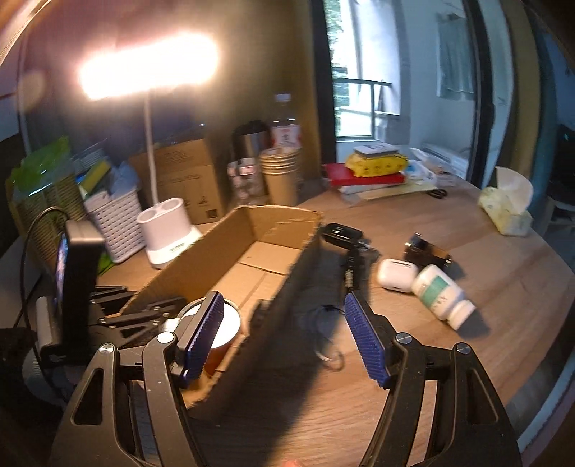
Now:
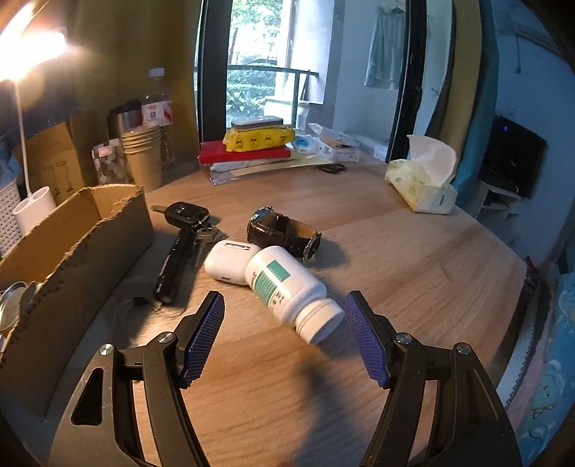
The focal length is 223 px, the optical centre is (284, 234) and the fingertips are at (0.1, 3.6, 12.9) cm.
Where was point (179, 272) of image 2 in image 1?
[360, 284]
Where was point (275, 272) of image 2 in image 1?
[438, 283]
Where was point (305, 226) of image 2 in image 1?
[440, 250]
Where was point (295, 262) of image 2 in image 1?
[448, 277]
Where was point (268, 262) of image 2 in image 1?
[433, 277]
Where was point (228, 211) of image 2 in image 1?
[374, 232]
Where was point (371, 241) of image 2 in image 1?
[476, 260]
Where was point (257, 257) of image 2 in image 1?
[423, 273]
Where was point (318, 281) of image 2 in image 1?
[461, 289]
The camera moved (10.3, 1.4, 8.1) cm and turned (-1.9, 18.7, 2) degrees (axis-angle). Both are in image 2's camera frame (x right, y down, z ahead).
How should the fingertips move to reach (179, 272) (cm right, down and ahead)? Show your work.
Match in image 1: (360, 284)
Lens distortion: too large to triangulate
Depth by eye ≈ 18.5 cm
Right of the camera ≈ -9.5 cm
Down from the camera ≈ 3.5 cm
From the fingertips = (right, down, depth) - fingertips = (-9.5, 3.5, 18.5) - (0.1, 3.6, 12.9) = (-9.6, -0.1, 5.6) cm
Between the fingers? no
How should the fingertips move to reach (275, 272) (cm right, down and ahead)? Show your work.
Match in image 1: (438, 283)
Lens distortion: too large to triangulate
Depth by eye ≈ 15.4 cm
Right of the camera = (x - centre x) · depth / focal length = (275 - 284) · 15.4 / 223 = -0.6 cm
Down from the camera = (y - centre y) · depth / focal length = (272 - 234) · 15.4 / 223 = 2.6 cm
From the fingertips = (right, down, depth) - fingertips = (-0.6, 2.6, 15.4) - (0.1, 3.6, 12.9) = (-0.7, -1.0, 2.5) cm
Between the fingers? no
